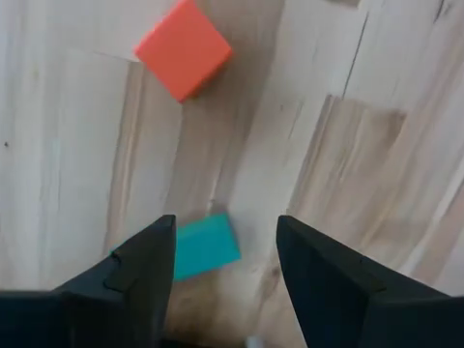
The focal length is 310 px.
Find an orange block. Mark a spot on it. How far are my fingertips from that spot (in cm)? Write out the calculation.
Where the fingertips would meet: pixel (232, 231), depth: about 11.0 cm
Orange block: pixel (183, 51), depth: about 12.1 cm
Forward = object depth - fingertip depth = 12.1 - 11.0 = 1.1 cm
Right of the fingertips: about -1.8 cm
Down from the fingertips: about -6.8 cm
Straight-line distance = sqrt(forward^2 + right^2 + down^2) = sqrt(1.1^2 + (-1.8)^2 + (-6.8)^2) = 7.1 cm
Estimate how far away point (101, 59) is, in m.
0.150
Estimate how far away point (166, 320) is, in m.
0.201
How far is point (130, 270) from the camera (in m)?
0.066
